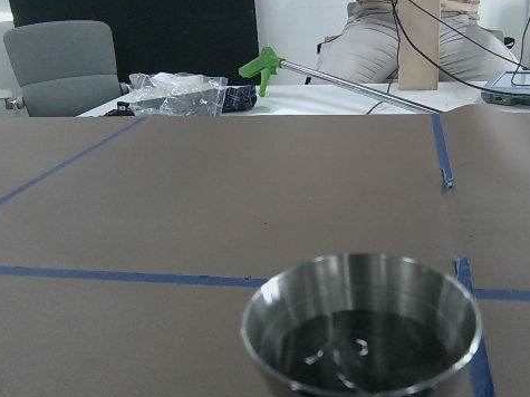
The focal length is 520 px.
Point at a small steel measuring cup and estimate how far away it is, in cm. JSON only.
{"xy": [358, 364], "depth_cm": 12.1}
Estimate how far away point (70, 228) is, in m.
0.42
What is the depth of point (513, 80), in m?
1.14
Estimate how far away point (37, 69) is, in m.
2.22
